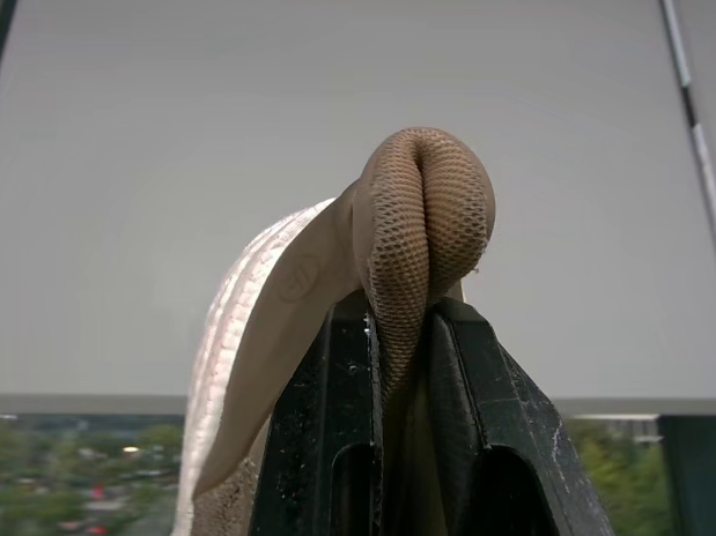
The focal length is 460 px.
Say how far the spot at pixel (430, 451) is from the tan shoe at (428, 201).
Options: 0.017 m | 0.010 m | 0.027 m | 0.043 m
0.043 m

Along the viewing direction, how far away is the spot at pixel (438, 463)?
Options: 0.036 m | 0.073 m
0.073 m

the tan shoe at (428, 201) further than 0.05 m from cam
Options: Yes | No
Yes

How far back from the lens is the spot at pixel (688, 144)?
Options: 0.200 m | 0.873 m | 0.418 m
0.873 m

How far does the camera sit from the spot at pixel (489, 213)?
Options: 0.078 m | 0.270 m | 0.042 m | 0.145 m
0.078 m

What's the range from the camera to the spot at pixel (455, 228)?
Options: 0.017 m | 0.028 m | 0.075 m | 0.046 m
0.075 m

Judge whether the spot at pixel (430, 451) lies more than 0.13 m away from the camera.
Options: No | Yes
No

